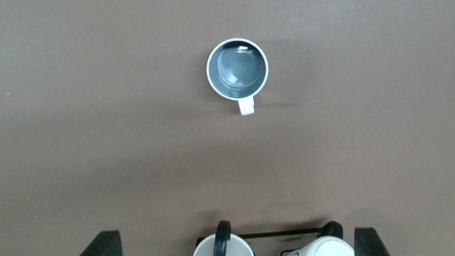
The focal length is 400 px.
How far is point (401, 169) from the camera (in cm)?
64.2
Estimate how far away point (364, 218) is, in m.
0.65
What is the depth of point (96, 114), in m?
0.63
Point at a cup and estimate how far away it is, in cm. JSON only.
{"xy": [238, 65], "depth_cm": 61.9}
